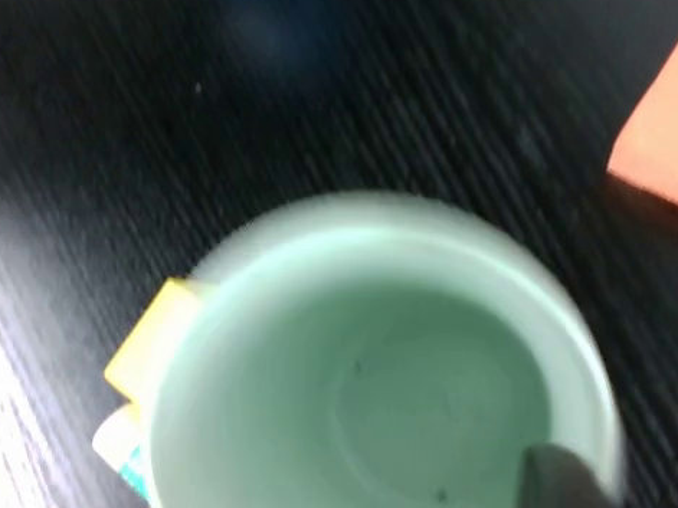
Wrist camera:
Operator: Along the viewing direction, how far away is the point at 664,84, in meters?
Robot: 0.265 meters
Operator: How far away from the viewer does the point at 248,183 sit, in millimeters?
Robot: 311 millimeters
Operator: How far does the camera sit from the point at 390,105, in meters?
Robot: 0.302 meters
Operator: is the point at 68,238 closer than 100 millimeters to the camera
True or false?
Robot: false
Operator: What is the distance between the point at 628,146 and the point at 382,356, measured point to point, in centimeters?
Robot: 9.9 centimeters
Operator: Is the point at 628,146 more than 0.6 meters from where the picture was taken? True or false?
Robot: false
